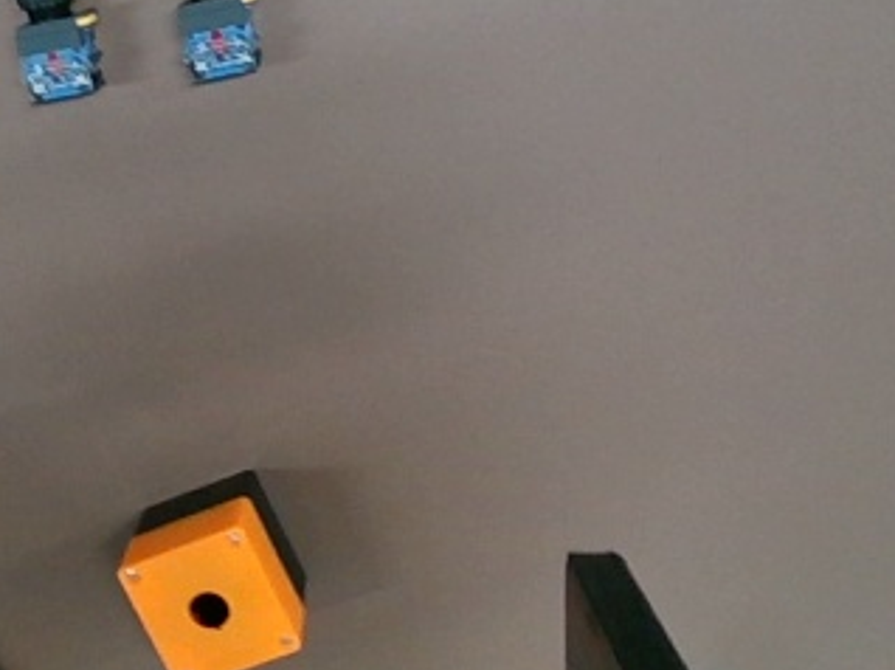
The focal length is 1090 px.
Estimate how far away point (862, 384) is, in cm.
58.7
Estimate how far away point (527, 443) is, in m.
0.604
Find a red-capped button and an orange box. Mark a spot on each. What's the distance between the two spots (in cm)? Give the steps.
Red-capped button: pixel (215, 4), depth ≈ 53.1 cm
Orange box: pixel (215, 581), depth ≈ 56.4 cm
Difference in the image plane ≈ 29.4 cm
Depth difference = 56.4 − 53.1 = 3.3 cm
Straight-line distance = √(difference in the image plane² + depth difference²) = √(29.4² + 3.3²) = 29.6 cm
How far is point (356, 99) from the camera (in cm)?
56.6
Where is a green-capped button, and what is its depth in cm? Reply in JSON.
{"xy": [52, 18], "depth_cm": 54.8}
